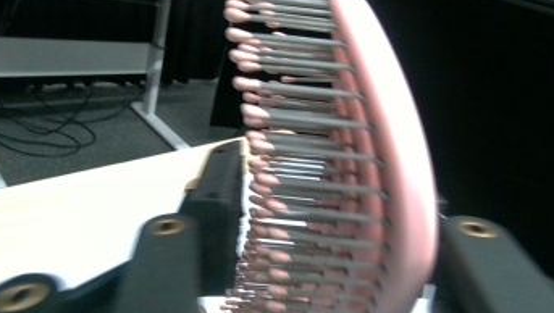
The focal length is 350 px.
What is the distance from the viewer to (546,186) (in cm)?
101.2

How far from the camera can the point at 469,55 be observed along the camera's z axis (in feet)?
3.516

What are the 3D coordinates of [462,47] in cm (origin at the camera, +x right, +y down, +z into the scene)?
(57.0, -33.6, 107.8)

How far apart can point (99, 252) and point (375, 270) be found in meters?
0.263

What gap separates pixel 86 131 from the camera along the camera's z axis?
149.6 cm

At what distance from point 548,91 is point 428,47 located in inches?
13.66

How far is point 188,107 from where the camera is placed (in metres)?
1.959

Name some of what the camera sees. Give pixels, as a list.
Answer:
- hairbrush (354, 157)

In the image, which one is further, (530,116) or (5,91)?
(5,91)

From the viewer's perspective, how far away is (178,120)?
1.808 meters

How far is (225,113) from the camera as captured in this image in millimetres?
1690

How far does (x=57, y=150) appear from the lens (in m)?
1.334

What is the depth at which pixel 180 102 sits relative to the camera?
1.984 meters

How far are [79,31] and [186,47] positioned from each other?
0.720 metres

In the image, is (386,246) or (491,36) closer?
(386,246)

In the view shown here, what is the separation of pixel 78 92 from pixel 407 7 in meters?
1.569

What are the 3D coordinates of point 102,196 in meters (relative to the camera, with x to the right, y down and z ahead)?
(-0.175, 0.040, 0.345)

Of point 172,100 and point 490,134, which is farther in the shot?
point 172,100
